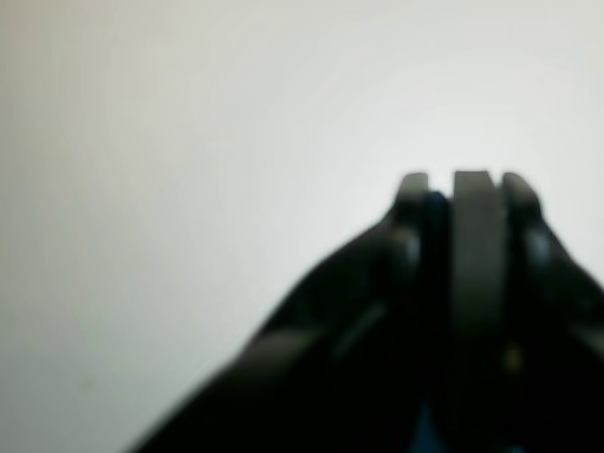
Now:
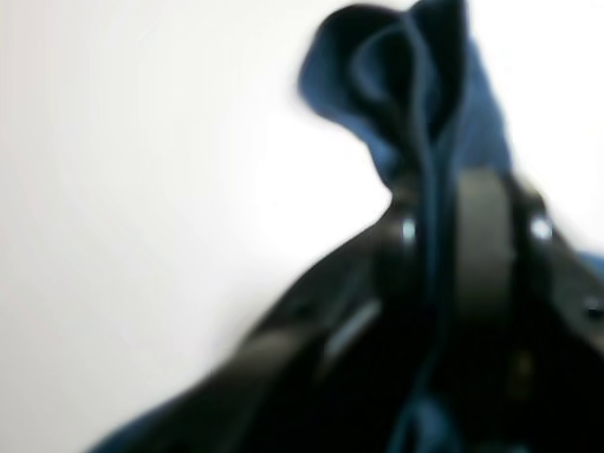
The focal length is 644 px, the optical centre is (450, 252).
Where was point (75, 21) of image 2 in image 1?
[21, 263]
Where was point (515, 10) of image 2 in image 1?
out of view
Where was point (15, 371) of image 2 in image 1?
out of view
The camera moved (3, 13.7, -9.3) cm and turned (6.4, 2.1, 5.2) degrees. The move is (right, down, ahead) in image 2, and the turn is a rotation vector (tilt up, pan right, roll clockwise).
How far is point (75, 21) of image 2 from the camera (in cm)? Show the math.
In image 1: (21, 263)
Lens distortion: small
Without the rotation = (21, 263) rotated by (-6.4, -2.1, -5.2) degrees = (-13, 378)
Parallax in y = 378 - 21 = 357 px
Pixels from centre = 378 - 252 = 126 px
Depth = (focal length · move down - pixels from centre · move ahead) / parallax = (644 · 13.7 - 126 · (-9.3)) / 357 = (8822.8 - (-1171.8)) / 357 = 9994.6 / 357 = 28.0 cm
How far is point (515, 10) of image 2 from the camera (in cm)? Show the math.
In image 1: out of view, so can't triangulate
Depth by eye ≈ 31.9 cm
